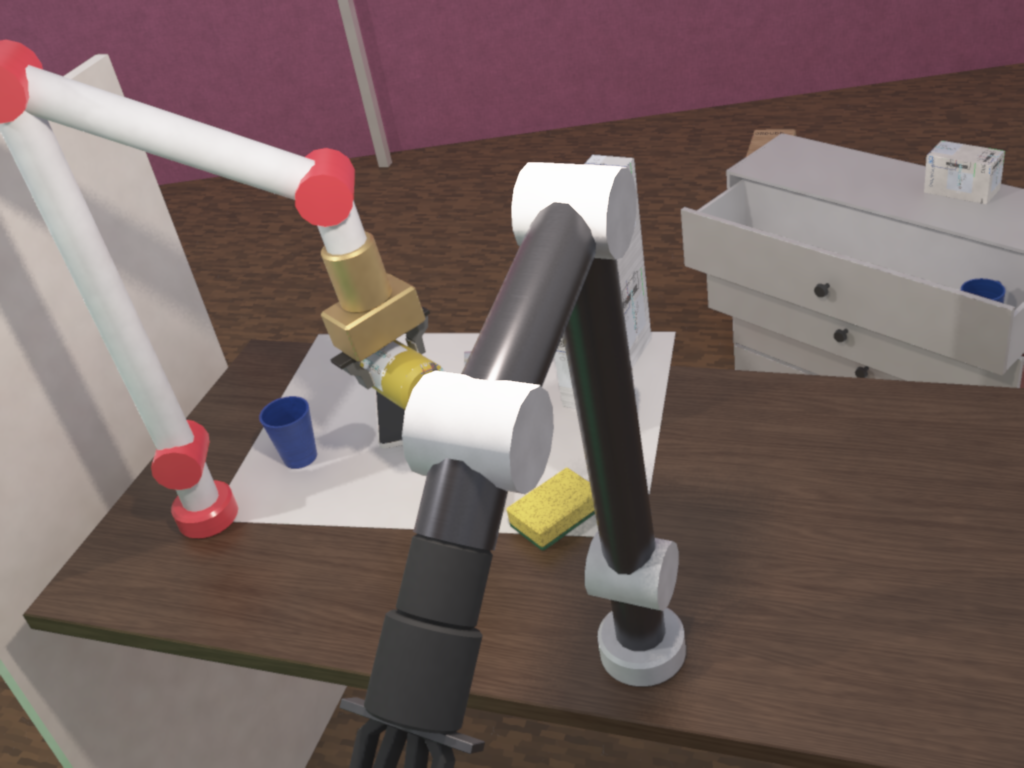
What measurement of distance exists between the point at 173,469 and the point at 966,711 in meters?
0.914

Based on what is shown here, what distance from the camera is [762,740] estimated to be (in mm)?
1041

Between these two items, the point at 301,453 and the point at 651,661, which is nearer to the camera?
the point at 651,661

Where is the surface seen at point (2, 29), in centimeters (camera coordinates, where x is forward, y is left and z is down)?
(420.2, 195.5, -136.0)

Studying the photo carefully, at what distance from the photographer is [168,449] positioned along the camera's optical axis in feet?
4.332

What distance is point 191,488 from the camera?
136.2cm

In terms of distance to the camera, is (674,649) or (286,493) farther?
(286,493)

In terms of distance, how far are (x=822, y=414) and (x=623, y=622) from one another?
47.0cm

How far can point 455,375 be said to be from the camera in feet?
2.274

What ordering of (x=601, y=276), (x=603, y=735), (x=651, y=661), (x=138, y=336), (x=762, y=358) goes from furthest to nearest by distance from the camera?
1. (x=762, y=358)
2. (x=603, y=735)
3. (x=138, y=336)
4. (x=651, y=661)
5. (x=601, y=276)

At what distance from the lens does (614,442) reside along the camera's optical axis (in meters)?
0.928

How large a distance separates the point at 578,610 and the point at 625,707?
13.8 centimetres

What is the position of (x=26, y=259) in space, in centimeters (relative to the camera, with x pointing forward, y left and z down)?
(140.3, 62.2, -15.9)

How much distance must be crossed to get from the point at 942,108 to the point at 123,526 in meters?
3.546

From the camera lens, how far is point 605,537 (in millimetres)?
1015

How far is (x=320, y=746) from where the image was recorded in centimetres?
221.3

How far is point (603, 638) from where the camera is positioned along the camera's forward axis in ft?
3.686
